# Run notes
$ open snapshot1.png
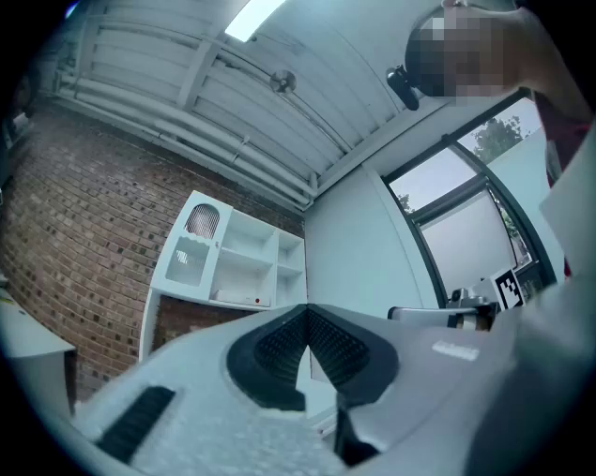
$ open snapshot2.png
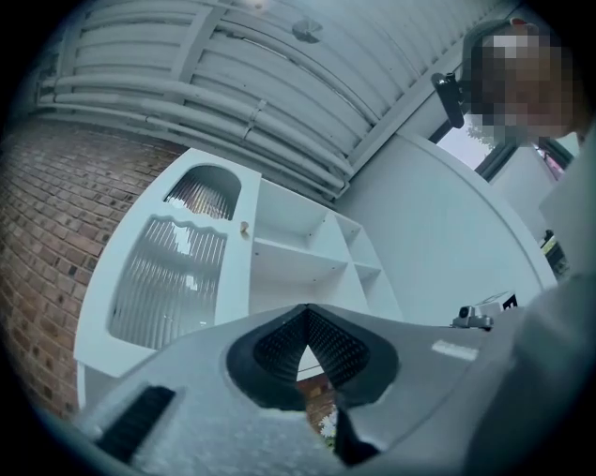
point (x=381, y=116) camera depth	107.9cm
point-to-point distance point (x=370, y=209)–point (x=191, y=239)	133.7cm
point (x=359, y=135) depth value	126.8cm
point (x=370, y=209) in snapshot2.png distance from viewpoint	121.9cm
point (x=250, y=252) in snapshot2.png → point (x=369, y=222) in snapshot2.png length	117.8cm
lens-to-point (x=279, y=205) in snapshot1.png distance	182.1cm
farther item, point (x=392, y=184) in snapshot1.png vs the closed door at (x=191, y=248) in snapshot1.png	Point (x=392, y=184) in snapshot1.png
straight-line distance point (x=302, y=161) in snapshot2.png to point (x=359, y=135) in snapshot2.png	82.7cm
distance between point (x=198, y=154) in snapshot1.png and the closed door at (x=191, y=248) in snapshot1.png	100.4cm
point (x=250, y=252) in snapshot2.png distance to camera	31.4cm
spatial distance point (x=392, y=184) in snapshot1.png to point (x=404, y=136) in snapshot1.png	57.4cm
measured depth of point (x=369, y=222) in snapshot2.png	119.9cm
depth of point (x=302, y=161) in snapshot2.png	108.2cm
